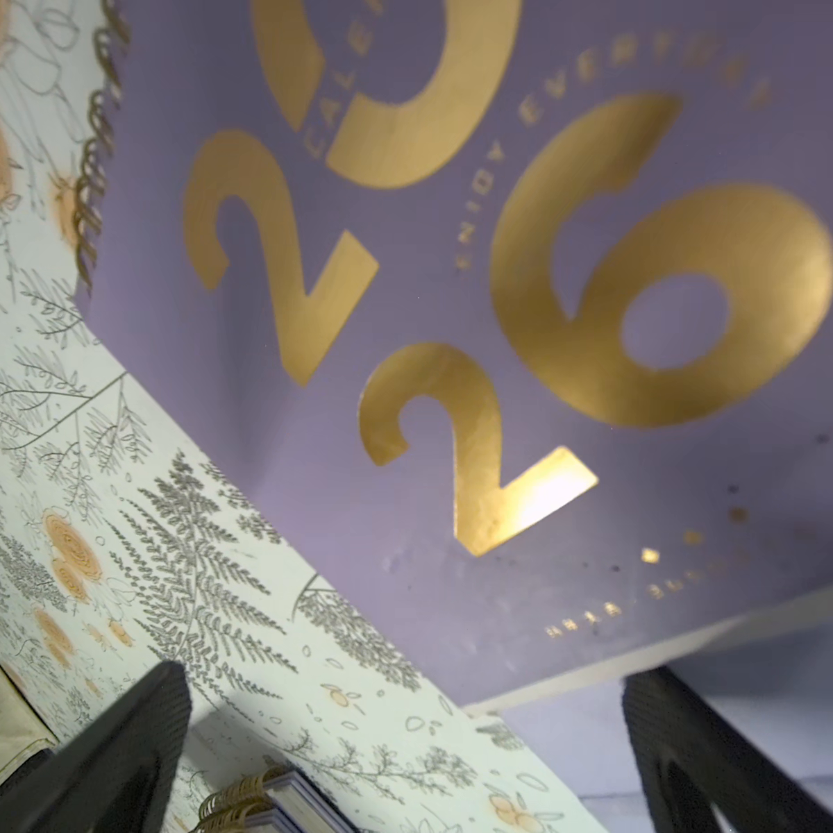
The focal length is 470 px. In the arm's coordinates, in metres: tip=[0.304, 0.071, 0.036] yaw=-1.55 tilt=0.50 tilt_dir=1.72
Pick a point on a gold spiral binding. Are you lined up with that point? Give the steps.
Gold spiral binding: pixel (91, 186)
Going straight down, the gripper lands at: (450, 597)
Error right in the picture ≈ -0.099 m
Error up in the picture ≈ 0.080 m
Picture right, in the arm's axes = (cos(yaw), sin(yaw)) = (cos(-1.55), sin(-1.55)) = (0.021, -1.000)
Picture up, in the arm's axes = (-sin(yaw), cos(yaw)) = (1.000, 0.021)
Move = error right × picture right + error up × picture up = -0.099 × (0.021, -1.000) + 0.080 × (1.000, 0.021) = (0.078, 0.101) m
Goal = tip + move = (0.304, 0.071) + (0.078, 0.101) = (0.382, 0.172) m
Distance to move = √(0.078² + 0.101²) = 0.128 m
Lined up (within 0.02 m)? 0.128 ≥ 0.02, so no
